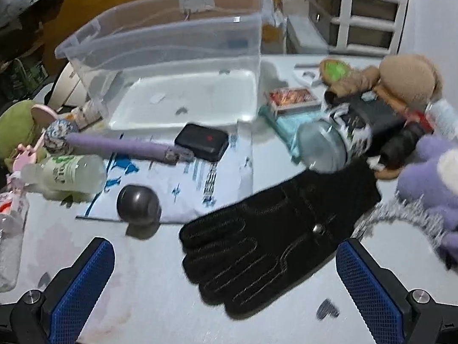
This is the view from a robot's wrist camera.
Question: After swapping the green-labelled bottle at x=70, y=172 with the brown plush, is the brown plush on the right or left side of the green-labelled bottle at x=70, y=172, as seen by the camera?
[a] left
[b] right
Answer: [a]

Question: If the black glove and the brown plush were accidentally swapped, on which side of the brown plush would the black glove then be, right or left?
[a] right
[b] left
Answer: [a]

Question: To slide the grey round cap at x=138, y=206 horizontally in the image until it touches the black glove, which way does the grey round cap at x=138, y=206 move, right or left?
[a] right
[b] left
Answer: [a]

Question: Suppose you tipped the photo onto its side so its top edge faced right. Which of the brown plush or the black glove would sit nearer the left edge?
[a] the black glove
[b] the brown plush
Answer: [a]

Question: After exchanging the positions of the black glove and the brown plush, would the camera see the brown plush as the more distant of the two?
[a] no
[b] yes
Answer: [a]

